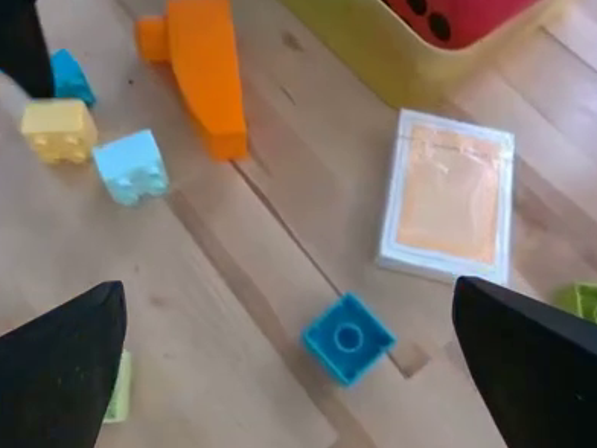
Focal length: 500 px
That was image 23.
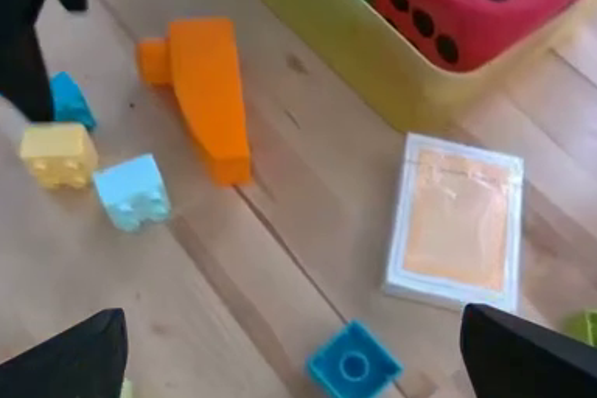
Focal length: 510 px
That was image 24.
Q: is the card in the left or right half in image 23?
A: Right
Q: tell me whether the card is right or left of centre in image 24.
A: Right
